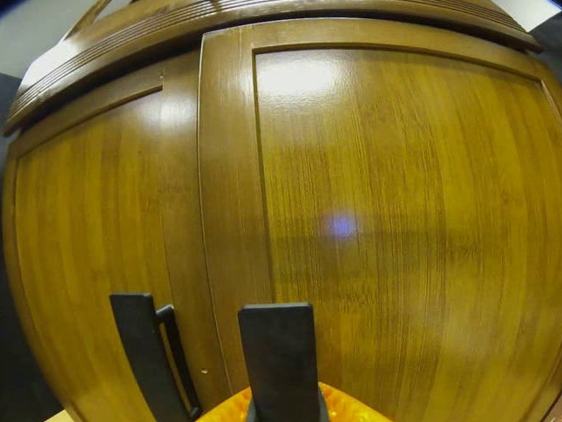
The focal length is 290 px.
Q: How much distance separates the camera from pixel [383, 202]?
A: Around 5.5 inches.
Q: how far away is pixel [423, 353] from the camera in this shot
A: Around 5.2 inches.
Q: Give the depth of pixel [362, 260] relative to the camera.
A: Around 5.5 inches.
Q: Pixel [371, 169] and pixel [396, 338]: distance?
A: Around 4.3 inches.
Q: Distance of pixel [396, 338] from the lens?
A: Around 5.3 inches.
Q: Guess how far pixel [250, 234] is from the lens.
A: Around 5.6 inches.
